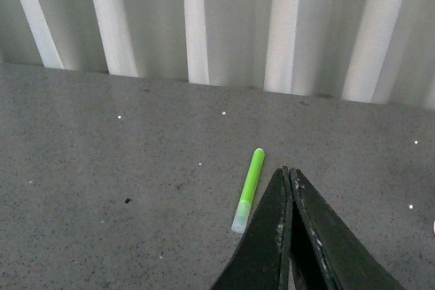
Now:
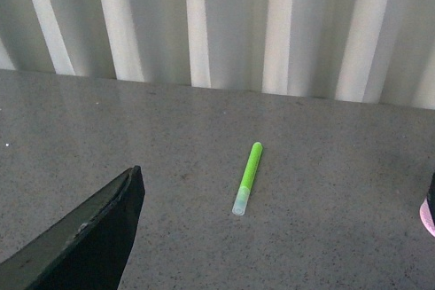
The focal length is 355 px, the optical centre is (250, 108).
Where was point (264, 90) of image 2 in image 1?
[266, 88]
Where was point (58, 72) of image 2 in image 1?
[45, 65]
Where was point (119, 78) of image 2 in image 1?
[111, 73]
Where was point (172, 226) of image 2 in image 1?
[165, 245]
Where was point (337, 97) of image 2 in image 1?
[344, 97]
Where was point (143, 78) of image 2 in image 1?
[136, 73]
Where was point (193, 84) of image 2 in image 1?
[190, 80]
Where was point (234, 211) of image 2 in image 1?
[233, 228]
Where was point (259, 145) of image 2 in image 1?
[260, 151]
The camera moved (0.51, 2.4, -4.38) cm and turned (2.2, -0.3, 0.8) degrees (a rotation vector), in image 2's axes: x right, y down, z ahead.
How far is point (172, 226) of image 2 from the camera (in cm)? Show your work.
Same point in image 1: (165, 245)
Lens distortion: small
Without the rotation = (165, 245) rotated by (-2.2, 0.3, -0.8) degrees = (168, 262)
Shift in y = 262 − 226 = 36 px
Pixels from centre = 262 − 108 = 154 px
Depth = (focal length × move down − pixels from centre × move ahead) ÷ shift = (355 × 2.4 − 154 × (-4.38)) ÷ 36 = (852 − (-674.52)) ÷ 36 = 1526.52 ÷ 36 = 42.4 cm
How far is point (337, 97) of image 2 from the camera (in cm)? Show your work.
Same point in image 1: (344, 97)
Lens distortion: small
Without the rotation = (344, 97) rotated by (-2.2, 0.3, -0.8) degrees = (346, 109)
Shift in y = 109 − 97 = 12 px
Pixels from centre = 109 − 108 = 1 px
Depth = (focal length × move down − pixels from centre × move ahead) ÷ shift = (355 × 2.4 − 1 × (-4.38)) ÷ 12 = (852 − (-4.38)) ÷ 12 = 856.38 ÷ 12 = 71.4 cm
